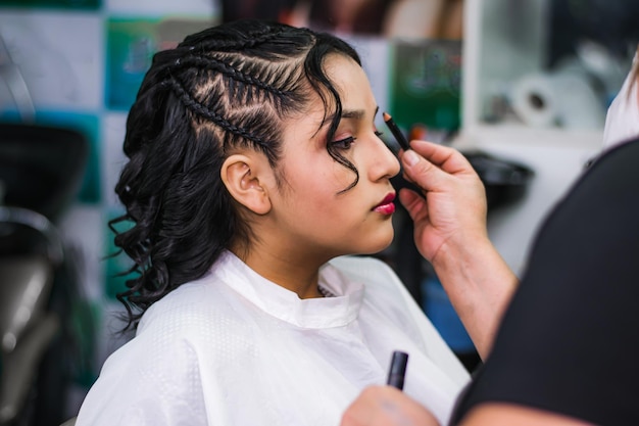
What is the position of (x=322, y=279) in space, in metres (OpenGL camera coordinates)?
(0.01, -0.13, -1.39)

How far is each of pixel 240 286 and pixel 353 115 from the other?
35 cm

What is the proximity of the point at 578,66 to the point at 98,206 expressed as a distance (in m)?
2.27

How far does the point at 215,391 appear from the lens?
1.02 meters

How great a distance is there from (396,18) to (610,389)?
281cm

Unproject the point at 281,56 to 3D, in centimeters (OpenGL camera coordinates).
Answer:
(-7, 27, -122)

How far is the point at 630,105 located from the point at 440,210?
53 cm

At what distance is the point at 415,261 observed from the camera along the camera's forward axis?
289cm

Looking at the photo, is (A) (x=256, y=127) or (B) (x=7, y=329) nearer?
(A) (x=256, y=127)

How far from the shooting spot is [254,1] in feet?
10.2

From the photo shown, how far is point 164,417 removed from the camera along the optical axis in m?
1.00

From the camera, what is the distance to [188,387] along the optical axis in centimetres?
102

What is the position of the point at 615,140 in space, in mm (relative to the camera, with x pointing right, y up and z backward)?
(379, 93, -900)

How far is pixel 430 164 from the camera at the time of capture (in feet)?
4.37

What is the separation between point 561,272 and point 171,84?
2.87 ft

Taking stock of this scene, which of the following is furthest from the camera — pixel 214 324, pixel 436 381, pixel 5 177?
pixel 5 177

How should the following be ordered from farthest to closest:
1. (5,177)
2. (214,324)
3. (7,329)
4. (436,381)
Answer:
(5,177) → (7,329) → (436,381) → (214,324)

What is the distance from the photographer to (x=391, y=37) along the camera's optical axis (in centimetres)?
315

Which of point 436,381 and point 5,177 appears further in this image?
point 5,177

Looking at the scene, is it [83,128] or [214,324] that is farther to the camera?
[83,128]

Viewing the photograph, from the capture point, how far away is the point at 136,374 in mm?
1009

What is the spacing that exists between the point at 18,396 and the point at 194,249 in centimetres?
128

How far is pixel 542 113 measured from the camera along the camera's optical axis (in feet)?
10.3
